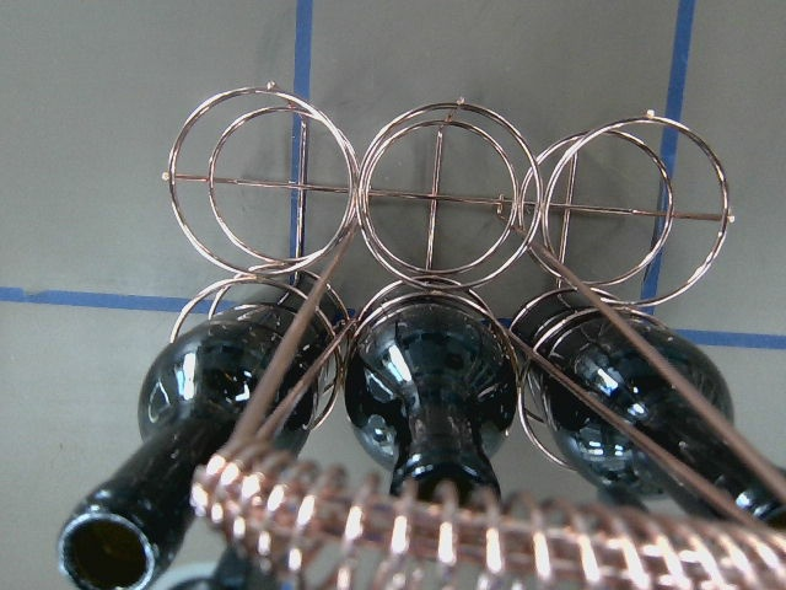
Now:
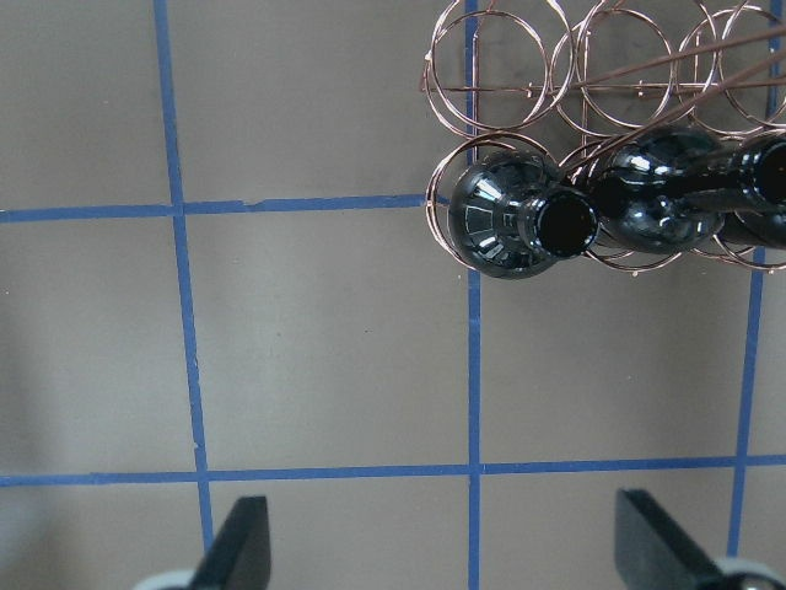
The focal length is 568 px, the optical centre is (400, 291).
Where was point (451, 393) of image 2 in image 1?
hidden
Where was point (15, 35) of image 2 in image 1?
out of view
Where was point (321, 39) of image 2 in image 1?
[119, 110]
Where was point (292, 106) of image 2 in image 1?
[83, 184]
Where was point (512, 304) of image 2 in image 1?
[335, 438]
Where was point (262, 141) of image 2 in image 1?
[46, 222]
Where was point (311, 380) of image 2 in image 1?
hidden
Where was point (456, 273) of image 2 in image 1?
hidden
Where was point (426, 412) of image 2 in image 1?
hidden
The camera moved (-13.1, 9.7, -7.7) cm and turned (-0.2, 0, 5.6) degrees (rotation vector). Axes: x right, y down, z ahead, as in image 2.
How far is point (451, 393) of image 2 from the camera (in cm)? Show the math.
In image 1: hidden, so can't triangulate
Depth by eye ≈ 49.6 cm
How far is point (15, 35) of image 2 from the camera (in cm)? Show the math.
In image 1: out of view, so can't triangulate
Depth by eye ≈ 44.4 cm
